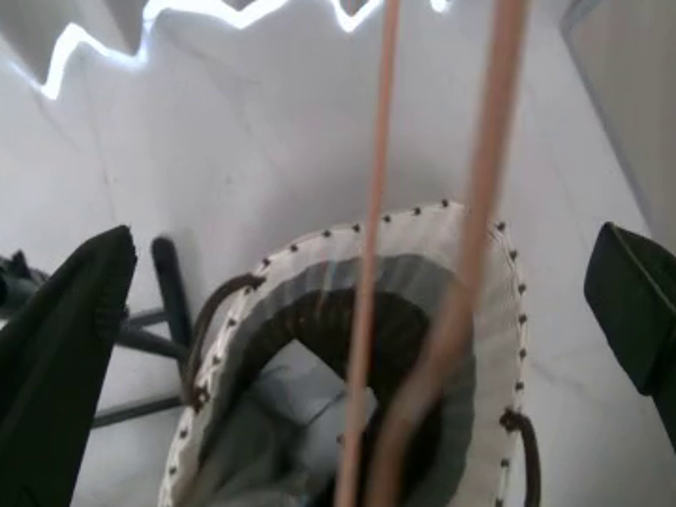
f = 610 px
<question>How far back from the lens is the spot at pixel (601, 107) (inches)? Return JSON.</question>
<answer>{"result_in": 46.4}</answer>
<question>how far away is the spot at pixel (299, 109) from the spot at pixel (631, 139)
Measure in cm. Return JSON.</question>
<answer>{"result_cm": 62.0}</answer>
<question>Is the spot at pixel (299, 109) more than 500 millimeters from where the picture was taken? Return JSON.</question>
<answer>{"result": true}</answer>
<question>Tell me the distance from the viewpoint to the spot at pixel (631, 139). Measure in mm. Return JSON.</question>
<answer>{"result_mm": 1138}</answer>
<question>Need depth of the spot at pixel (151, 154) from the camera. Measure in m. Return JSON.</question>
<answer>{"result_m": 1.079}</answer>
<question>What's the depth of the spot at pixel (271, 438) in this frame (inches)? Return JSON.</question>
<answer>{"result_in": 34.0}</answer>
